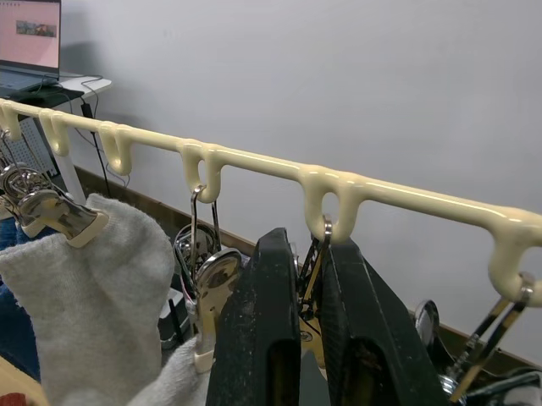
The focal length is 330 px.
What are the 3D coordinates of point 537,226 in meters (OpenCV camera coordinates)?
(0.055, 0.005, 0.068)

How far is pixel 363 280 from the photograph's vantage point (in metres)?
0.071

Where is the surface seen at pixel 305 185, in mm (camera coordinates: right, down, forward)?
(9, -4, 87)

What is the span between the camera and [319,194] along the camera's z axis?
0.085 metres

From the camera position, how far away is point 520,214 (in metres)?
0.070

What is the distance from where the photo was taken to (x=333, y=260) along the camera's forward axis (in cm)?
7.7

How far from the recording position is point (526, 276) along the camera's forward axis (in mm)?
72

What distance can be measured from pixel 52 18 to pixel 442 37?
101.6cm

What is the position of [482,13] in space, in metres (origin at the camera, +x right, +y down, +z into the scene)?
(0.384, -0.341, 0.593)

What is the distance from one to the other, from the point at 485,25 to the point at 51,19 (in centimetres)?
108.7

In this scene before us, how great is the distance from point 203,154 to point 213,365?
59 mm

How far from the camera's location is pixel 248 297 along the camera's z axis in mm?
68

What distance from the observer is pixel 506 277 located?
0.070 metres

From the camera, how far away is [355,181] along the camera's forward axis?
0.266 ft

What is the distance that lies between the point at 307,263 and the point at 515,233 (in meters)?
0.047

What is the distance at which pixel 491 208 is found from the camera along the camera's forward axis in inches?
2.78
